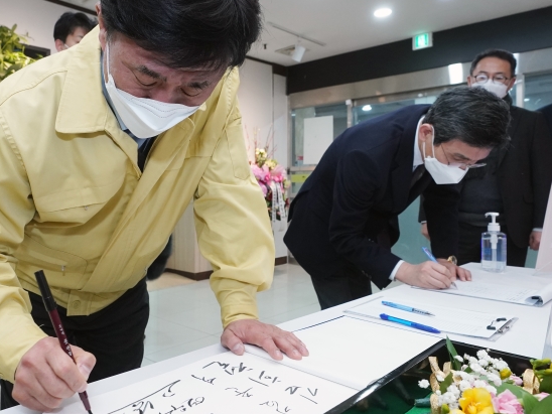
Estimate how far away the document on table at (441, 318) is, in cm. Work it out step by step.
Edge pixels: (345, 310), (506, 330)
Real size parallel to the image plane ~ 35.4 cm
Apparent size = sqrt((506 - 345)**2 + (330 - 310)**2) = 162 px
Focal length ~ 470 px
Distance = focal length * real size / apparent size = 470 * 35.4 / 162 = 102.7 cm
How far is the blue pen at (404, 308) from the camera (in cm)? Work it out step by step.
Edge pixels: (381, 302), (434, 315)
Real size parallel to the image plane ~ 12.8 cm
Apparent size = sqrt((434 - 381)**2 + (315 - 302)**2) = 55 px
Distance = focal length * real size / apparent size = 470 * 12.8 / 55 = 109.4 cm
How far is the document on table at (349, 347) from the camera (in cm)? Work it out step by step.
Edge pixels: (280, 362), (437, 339)
Real size parallel to the image plane ~ 27.8 cm
Apparent size = sqrt((437 - 280)**2 + (362 - 339)**2) = 159 px
Distance = focal length * real size / apparent size = 470 * 27.8 / 159 = 82.2 cm
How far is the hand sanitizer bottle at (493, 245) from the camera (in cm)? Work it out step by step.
Edge pixels: (494, 212), (493, 271)
Real size parallel to the image plane ~ 22.3 cm
Apparent size = sqrt((494 - 493)**2 + (271 - 212)**2) = 59 px
Distance = focal length * real size / apparent size = 470 * 22.3 / 59 = 177.6 cm
